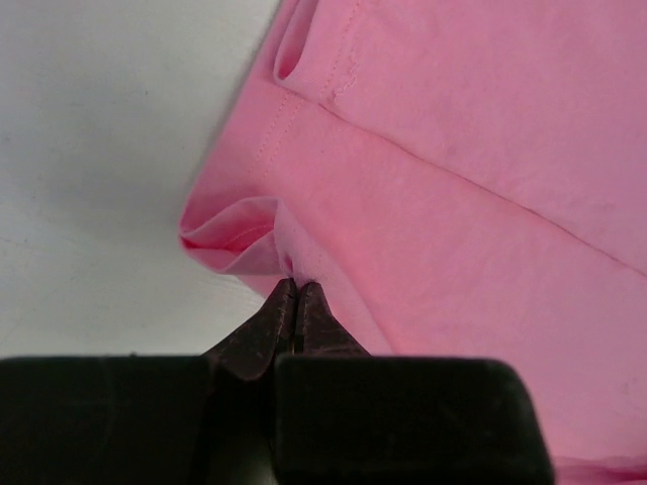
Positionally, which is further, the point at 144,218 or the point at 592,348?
the point at 592,348

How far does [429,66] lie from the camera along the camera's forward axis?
6.43 inches

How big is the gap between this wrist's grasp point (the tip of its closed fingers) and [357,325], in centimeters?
6.1

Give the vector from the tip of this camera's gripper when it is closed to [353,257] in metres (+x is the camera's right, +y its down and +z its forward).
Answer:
(0.023, -0.012, 0.042)

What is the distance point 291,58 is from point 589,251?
0.195 metres

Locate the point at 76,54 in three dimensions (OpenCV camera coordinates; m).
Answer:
(-0.083, -0.067, 0.136)

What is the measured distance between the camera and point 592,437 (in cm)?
28.9

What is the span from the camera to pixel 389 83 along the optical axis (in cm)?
16.3

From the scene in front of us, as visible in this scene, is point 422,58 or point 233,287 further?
point 233,287

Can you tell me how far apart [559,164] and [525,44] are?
0.062 m

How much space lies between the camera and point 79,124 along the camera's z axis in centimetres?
14.4

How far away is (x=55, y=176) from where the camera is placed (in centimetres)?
14.9

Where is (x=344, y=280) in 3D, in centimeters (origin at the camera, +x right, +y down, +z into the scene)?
(1.3, 1.6, 18.8)

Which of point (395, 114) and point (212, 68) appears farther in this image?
point (395, 114)

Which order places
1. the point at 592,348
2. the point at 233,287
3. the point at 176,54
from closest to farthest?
the point at 176,54 < the point at 233,287 < the point at 592,348

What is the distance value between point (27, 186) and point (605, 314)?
1.026 feet

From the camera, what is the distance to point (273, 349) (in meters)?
0.084

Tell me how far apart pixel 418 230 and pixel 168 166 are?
11.7 cm

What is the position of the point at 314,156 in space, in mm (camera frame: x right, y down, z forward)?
(0, -38, 169)

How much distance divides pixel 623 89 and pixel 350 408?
0.751 ft

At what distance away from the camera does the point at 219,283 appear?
0.596 feet

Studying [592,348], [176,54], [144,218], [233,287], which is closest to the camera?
[176,54]

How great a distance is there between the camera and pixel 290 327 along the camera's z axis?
99 mm

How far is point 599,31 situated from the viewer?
0.173m

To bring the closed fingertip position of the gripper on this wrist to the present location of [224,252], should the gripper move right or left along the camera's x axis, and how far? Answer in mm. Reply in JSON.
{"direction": "left", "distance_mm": 34}

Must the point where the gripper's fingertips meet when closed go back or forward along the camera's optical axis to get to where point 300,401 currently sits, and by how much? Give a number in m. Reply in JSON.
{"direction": "back", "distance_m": 0.117}

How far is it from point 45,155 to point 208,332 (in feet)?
0.330
